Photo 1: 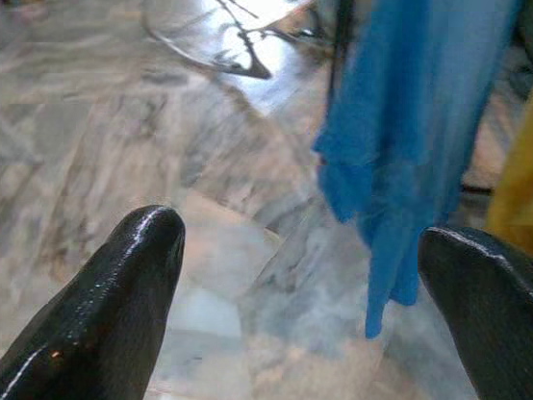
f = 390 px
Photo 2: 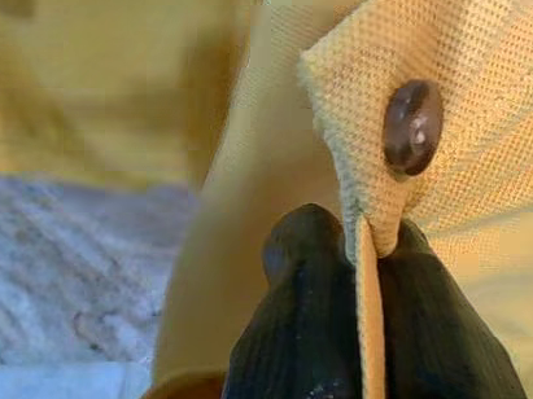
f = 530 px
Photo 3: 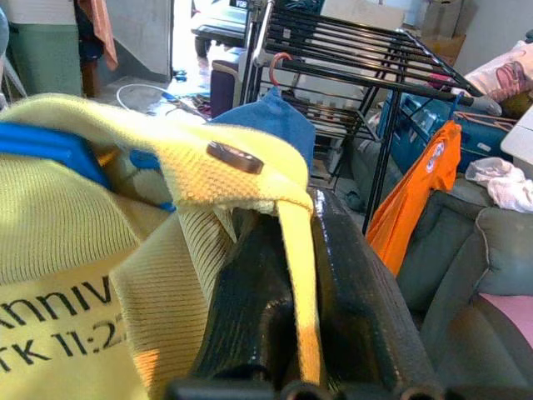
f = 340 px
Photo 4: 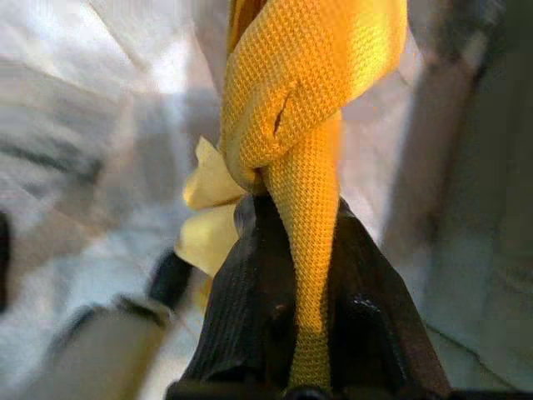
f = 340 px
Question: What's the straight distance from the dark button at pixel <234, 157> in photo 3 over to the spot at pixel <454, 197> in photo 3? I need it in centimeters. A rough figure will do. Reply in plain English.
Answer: I get 116 cm.

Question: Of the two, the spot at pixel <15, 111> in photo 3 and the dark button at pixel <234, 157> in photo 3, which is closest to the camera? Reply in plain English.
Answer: Going with the dark button at pixel <234, 157> in photo 3.

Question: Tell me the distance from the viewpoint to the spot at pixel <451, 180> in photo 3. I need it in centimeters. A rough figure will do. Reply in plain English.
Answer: Depth: 99 cm.

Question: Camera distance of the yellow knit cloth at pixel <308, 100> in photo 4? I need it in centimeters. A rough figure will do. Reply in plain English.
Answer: It's about 6 cm away.

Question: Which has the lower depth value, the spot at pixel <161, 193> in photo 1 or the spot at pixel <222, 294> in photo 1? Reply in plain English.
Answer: Closer: the spot at pixel <222, 294> in photo 1

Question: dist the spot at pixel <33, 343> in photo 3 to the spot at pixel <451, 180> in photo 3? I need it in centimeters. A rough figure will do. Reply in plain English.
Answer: Straight line: 107 cm.

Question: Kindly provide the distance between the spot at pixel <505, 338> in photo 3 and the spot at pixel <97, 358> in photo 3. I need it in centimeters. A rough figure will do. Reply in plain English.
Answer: About 90 cm.

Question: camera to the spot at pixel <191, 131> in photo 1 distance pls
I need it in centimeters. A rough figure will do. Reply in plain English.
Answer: Estimated at 123 cm.

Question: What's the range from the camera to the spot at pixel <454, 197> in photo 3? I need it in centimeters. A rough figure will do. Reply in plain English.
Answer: About 106 cm from the camera.

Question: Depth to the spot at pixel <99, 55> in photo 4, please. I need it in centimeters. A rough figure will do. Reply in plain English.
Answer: 65 cm, roughly.

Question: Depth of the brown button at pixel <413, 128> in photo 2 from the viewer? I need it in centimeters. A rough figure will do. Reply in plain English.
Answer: It's about 6 cm away.

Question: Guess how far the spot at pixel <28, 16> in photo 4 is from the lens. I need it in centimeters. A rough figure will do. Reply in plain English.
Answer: 63 cm, roughly.

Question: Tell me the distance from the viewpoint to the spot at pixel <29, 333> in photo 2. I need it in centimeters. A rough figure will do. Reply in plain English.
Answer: Looks like 84 cm.

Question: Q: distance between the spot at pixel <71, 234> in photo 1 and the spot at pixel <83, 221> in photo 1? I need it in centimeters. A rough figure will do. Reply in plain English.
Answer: I get 5 cm.

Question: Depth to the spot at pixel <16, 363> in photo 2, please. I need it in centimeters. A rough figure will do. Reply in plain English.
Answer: Maybe 81 cm.

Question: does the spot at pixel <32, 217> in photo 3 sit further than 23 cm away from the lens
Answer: no

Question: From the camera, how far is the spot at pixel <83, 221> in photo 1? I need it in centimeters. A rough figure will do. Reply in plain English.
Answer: About 100 cm from the camera.

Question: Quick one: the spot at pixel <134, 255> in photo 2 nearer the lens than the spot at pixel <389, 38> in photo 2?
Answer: no

